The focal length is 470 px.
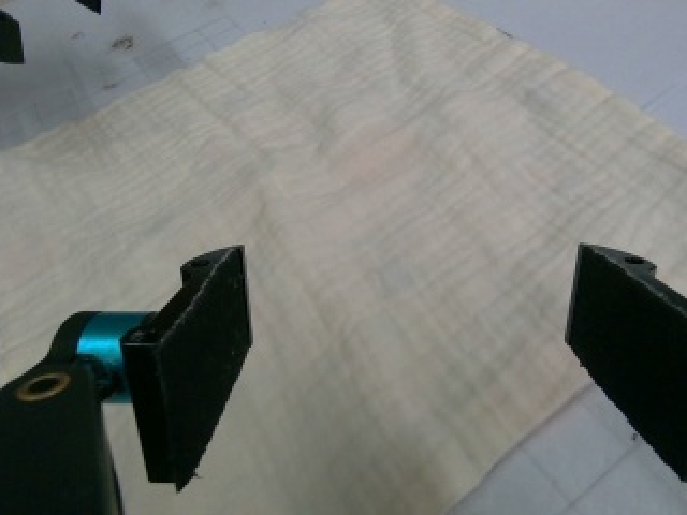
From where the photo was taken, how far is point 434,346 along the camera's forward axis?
6.32 inches

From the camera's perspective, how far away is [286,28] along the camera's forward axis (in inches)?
12.25

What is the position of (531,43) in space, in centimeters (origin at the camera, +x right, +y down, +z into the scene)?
(10.4, -11.8, 25.3)

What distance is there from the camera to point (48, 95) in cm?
31.5

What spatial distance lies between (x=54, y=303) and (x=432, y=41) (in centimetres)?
23.9

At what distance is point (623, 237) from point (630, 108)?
77mm

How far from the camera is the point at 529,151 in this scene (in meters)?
0.206

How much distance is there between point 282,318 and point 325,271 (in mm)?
26

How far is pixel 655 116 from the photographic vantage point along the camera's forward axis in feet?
0.670

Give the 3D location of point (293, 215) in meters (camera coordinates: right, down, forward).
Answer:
(-0.022, -0.019, 0.209)

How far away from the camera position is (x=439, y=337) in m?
0.162

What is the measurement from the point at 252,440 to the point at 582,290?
0.367 feet

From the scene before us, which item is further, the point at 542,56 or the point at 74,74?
the point at 74,74

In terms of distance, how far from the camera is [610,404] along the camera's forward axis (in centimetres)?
13.8

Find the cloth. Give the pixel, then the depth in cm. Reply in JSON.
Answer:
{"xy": [389, 183], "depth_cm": 20.9}

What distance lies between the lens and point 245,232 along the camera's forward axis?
208 mm

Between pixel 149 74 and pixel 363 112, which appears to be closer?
pixel 363 112

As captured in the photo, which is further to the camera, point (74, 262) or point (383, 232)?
point (74, 262)
